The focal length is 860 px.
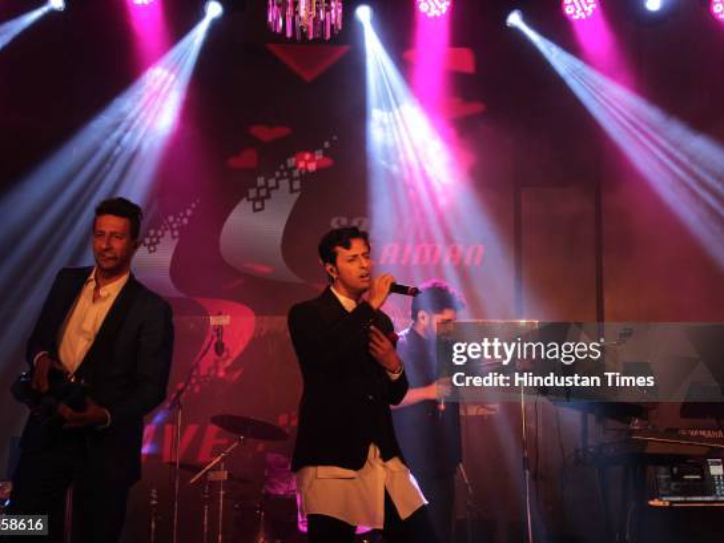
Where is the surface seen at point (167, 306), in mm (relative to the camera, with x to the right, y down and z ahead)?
(-751, 136, 3298)

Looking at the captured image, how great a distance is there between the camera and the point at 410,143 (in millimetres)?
7804

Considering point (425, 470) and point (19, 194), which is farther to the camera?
point (19, 194)

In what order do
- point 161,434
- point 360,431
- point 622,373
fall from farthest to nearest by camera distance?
point 161,434, point 622,373, point 360,431

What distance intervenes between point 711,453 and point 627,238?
128 inches

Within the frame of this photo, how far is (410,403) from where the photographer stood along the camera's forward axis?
5324mm

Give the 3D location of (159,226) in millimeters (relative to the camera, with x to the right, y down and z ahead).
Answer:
(-1791, -393, 7554)

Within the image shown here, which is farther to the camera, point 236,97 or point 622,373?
point 236,97

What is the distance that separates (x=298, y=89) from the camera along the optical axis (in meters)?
7.81

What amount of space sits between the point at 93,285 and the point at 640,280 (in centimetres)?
565

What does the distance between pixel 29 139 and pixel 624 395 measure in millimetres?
5551

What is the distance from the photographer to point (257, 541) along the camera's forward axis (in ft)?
20.8

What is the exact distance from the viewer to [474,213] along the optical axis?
774 cm

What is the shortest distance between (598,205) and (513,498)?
272 centimetres

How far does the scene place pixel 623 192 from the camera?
7.80m

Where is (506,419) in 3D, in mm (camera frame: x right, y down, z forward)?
(1250, 1284, 7404)

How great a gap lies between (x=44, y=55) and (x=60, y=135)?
726mm

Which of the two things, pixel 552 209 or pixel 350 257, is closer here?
pixel 350 257

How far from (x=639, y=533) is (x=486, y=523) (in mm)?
2429

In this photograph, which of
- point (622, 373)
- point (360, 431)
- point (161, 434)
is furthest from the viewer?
point (161, 434)

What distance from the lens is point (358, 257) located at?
3.31 meters

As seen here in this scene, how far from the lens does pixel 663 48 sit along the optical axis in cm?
786

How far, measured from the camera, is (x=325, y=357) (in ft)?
10.3
